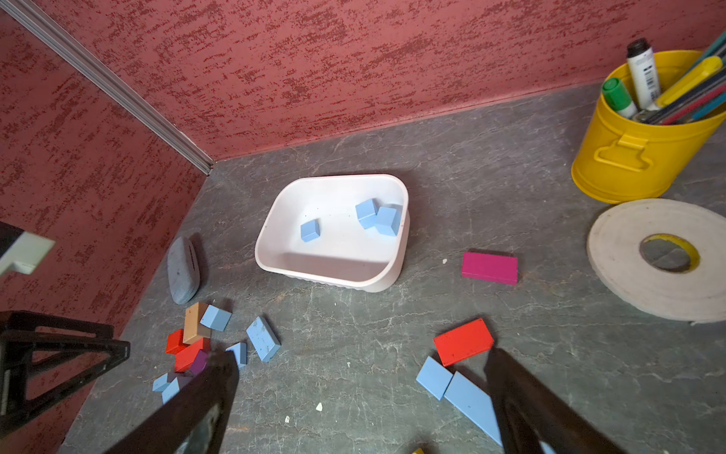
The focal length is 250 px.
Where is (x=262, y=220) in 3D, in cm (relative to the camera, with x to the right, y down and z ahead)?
(-20.6, -0.5, 54.7)

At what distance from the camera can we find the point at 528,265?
1.016ft

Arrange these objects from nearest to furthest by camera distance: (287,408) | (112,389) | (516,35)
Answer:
(287,408) → (516,35) → (112,389)

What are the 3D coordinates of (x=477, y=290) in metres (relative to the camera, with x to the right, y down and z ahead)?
(0.149, 0.079, 0.319)

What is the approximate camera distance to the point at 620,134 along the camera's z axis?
243 millimetres

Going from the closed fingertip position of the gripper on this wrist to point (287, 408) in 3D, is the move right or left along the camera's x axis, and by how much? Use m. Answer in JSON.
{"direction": "left", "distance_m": 0.095}

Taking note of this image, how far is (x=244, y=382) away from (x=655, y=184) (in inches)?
22.28

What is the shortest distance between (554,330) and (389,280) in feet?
0.60

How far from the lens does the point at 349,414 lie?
0.31 metres

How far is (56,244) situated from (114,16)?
434mm

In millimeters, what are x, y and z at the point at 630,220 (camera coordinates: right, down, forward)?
(302, -2, 282)

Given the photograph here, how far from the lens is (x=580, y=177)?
31.9cm

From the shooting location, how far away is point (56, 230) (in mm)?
519

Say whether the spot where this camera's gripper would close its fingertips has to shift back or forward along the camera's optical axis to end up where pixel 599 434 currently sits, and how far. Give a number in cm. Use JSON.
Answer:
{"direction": "back", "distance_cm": 3.5}

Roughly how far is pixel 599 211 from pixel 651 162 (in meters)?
0.07

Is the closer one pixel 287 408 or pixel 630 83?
pixel 630 83

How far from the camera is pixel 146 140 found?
670 millimetres

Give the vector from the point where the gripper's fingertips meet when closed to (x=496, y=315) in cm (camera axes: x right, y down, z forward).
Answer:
(16.1, 5.1, 20.3)

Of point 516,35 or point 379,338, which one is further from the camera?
point 516,35

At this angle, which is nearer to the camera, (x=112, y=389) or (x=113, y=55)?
(x=112, y=389)

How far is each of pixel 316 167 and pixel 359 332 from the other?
346mm

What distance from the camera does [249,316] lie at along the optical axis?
43.8 centimetres

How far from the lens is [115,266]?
1.980 feet

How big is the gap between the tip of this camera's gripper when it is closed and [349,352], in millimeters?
272

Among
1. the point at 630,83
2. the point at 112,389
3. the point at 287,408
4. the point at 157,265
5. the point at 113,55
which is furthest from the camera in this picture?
the point at 157,265

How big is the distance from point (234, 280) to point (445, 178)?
42.7 centimetres

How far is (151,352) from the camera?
48.5cm
